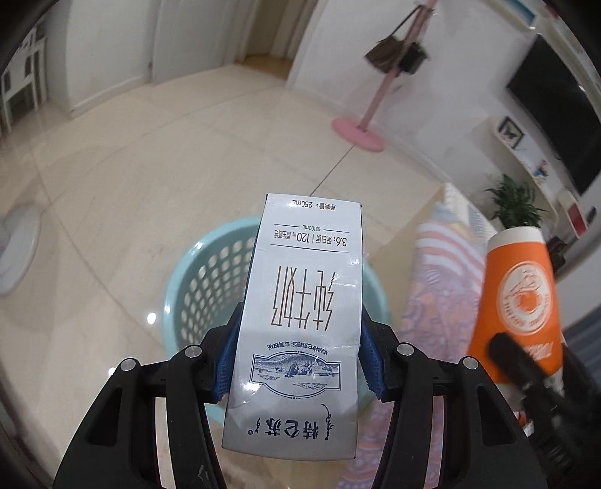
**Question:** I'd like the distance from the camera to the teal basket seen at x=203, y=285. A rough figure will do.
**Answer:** 29 centimeters.

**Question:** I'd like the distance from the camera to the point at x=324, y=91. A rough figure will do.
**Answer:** 143 centimeters.

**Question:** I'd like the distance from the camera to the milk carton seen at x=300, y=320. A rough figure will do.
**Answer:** 10 centimeters.

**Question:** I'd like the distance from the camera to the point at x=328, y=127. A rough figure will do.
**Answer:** 128 centimeters.

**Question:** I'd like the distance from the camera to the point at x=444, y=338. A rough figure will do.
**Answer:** 21 centimeters.

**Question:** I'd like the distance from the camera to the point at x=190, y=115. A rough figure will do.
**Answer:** 96 centimeters.

